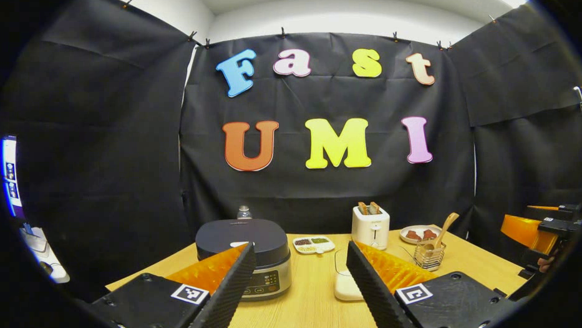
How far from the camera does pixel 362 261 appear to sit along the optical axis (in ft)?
0.35

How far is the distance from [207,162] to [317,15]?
1414 mm

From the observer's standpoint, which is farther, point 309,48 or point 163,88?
point 309,48

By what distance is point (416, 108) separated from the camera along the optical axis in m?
0.89

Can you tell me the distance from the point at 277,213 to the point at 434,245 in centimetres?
73.2

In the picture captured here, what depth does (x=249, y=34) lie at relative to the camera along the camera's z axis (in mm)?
1096

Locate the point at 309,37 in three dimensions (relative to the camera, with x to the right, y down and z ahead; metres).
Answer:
(0.101, -0.916, 1.037)

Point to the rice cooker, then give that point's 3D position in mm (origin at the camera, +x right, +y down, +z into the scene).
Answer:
[262, 238], at (-64, 184, 407)

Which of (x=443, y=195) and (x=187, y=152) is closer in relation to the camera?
(x=443, y=195)

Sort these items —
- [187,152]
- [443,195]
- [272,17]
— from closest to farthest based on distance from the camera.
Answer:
1. [443,195]
2. [187,152]
3. [272,17]

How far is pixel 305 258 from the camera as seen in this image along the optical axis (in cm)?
59.7

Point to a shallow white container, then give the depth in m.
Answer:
(345, 285), 0.385 m

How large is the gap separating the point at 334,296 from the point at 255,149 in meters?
0.83

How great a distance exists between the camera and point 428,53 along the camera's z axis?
875 millimetres

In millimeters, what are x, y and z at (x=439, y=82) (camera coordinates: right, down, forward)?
(863, -544, 839)

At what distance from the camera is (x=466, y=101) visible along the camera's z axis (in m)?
0.79

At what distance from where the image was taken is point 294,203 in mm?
969

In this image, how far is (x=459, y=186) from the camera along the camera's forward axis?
2.490ft

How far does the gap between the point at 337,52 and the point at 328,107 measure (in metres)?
0.43
